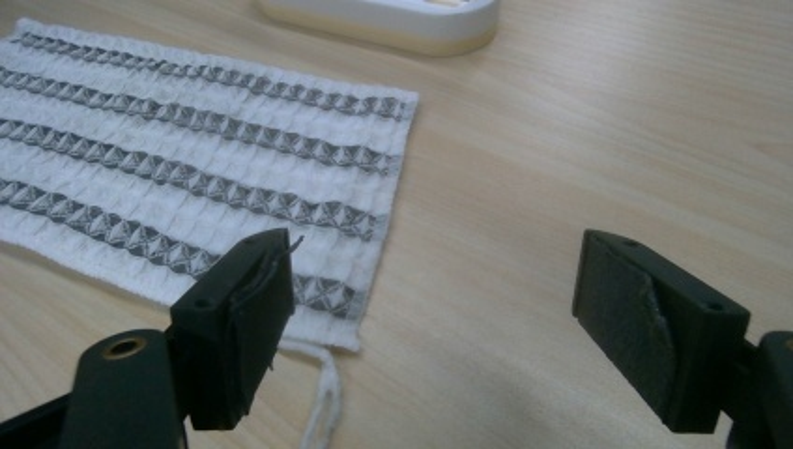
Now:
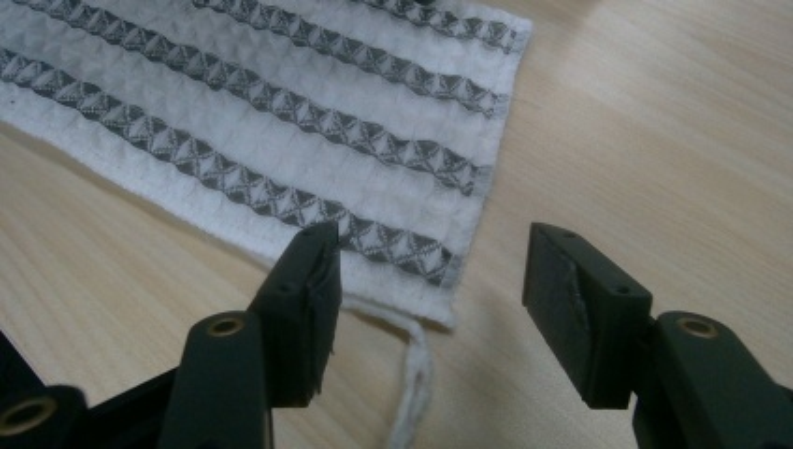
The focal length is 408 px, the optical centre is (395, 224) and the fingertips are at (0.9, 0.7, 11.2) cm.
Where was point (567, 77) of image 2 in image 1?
[456, 134]
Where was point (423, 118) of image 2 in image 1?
[330, 184]
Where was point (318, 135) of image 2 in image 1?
[245, 209]
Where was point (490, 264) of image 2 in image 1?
[390, 295]
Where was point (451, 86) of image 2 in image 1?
[353, 155]
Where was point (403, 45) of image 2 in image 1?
[313, 127]
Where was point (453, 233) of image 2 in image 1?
[355, 273]
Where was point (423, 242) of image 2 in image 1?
[329, 283]
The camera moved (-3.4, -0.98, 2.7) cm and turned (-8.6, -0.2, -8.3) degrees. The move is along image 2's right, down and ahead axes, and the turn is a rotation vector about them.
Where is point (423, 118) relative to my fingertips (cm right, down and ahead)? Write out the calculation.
Same point in image 1: (330, 184)
Lens distortion: small
Corrected for the turn = (330, 184) rotated by (8.6, 0.2, 8.3) degrees = (341, 112)
Disparity in x = 341 - 423 = -82 px
Pixels from centre = 341 - 395 = -54 px
Depth = (focal length * move right - pixels from centre * move ahead) / disparity = (408 * (-3.4) - (-54) * 2.7) / (-82) = (-1387.2 - (-145.8)) / (-82) = -1241.4 / (-82) = 15.1 cm
Right of the camera = (x - centre x) * depth / focal length = (423 - 395) * 15.1 / 408 = 1.0 cm
Down from the camera = (y - centre y) * depth / focal length = (118 - 224) * 15.1 / 408 = -3.9 cm
Offset = (right, down, depth) - fingertips = (1.0, -3.9, 15.1) - (0.9, 0.7, 11.2) = (0.1, -4.6, 3.9) cm
Is that point where the fingertips would close? no
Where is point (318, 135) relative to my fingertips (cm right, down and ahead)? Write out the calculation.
Same point in image 1: (245, 209)
Lens distortion: small
Corrected for the turn = (245, 209) rotated by (8.6, 0.2, 8.3) degrees = (252, 125)
Disparity in x = 252 - 318 = -66 px
Pixels from centre = 252 - 395 = -143 px
Depth = (focal length * move right - pixels from centre * move ahead) / disparity = (408 * (-3.4) - (-143) * 2.7) / (-66) = (-1387.2 - (-386.1)) / (-66) = -1001.1 / (-66) = 15.2 cm
Right of the camera = (x - centre x) * depth / focal length = (318 - 395) * 15.2 / 408 = -2.9 cm
Down from the camera = (y - centre y) * depth / focal length = (135 - 224) * 15.2 / 408 = -3.3 cm
Offset = (right, down, depth) - fingertips = (-2.9, -3.3, 15.2) - (0.9, 0.7, 11.2) = (-3.8, -4.0, 4.0) cm
Is that point where the fingertips would close? no
